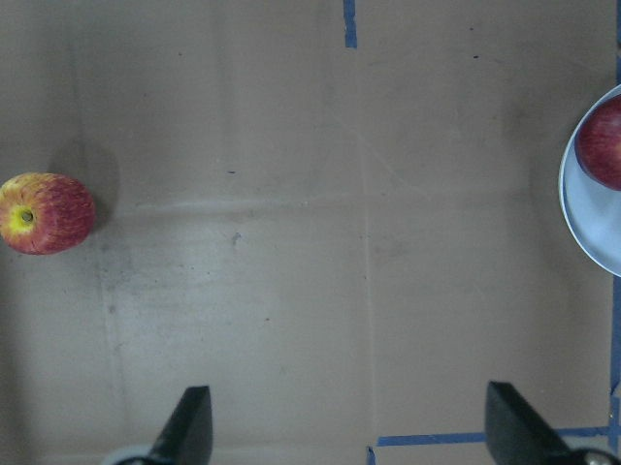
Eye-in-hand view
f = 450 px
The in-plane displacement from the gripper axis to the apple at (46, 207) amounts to 22 cm to the left and 6 cm up.
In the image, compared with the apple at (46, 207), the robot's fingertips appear lower.
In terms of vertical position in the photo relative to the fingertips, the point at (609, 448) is further down.
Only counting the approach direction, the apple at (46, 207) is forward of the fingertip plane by 20 cm.
